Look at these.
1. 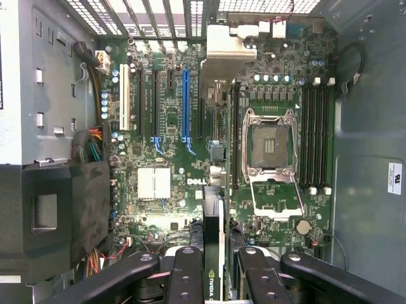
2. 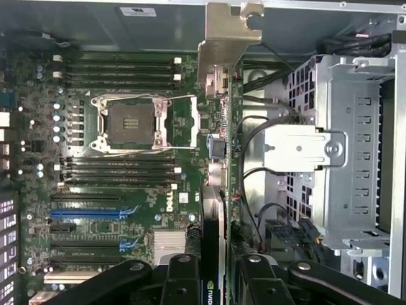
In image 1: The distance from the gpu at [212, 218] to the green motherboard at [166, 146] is 220 millimeters.
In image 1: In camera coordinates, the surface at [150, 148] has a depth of 342 millimeters.
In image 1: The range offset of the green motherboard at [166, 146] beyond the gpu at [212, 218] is 208 millimeters.
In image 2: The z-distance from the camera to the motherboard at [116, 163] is 361 millimeters.
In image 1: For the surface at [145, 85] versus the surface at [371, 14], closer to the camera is the surface at [371, 14].
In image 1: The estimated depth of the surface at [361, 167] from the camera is 291 millimeters.
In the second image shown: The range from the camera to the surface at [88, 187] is 361 millimeters.
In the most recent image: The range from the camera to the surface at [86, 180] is 360 millimeters.
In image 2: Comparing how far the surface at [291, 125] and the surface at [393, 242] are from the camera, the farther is the surface at [291, 125].
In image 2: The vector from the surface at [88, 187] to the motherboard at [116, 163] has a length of 48 millimeters.
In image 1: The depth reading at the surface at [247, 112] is 342 millimeters.
